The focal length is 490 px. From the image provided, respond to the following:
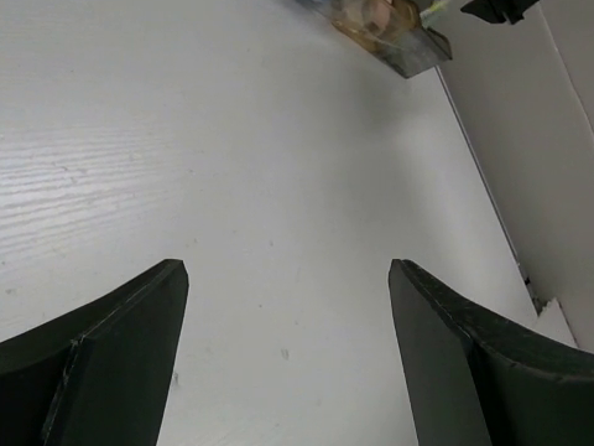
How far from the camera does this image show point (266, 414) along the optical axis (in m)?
0.33

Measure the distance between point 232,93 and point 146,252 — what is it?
0.16 meters

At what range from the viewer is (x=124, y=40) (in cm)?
33.9

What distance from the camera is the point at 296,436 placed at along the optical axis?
0.34m

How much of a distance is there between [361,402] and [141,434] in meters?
0.31

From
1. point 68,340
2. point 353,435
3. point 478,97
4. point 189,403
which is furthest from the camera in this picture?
point 478,97

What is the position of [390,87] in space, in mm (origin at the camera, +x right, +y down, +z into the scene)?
(115, -167, 591)

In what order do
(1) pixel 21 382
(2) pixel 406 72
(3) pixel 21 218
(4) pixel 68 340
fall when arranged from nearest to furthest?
1. (1) pixel 21 382
2. (4) pixel 68 340
3. (3) pixel 21 218
4. (2) pixel 406 72

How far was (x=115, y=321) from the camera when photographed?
96 mm

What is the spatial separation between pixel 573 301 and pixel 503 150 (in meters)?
0.26

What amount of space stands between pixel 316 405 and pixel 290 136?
0.738 ft

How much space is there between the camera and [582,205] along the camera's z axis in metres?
0.69

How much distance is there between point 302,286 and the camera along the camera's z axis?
38.6 cm

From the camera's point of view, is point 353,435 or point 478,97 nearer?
point 353,435

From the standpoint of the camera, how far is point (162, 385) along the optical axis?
12.7 cm

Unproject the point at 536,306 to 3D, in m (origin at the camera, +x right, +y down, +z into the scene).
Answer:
(0.357, 0.124, 0.713)

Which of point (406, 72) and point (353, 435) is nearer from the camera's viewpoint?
point (353, 435)

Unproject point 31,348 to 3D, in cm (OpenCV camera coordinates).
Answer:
(-4.5, 2.1, 8.2)

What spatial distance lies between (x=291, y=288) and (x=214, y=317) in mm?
76

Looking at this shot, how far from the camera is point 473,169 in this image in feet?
2.26

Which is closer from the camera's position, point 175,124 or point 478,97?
point 175,124

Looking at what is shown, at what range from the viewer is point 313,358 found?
0.37 m

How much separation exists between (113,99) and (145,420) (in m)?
0.26
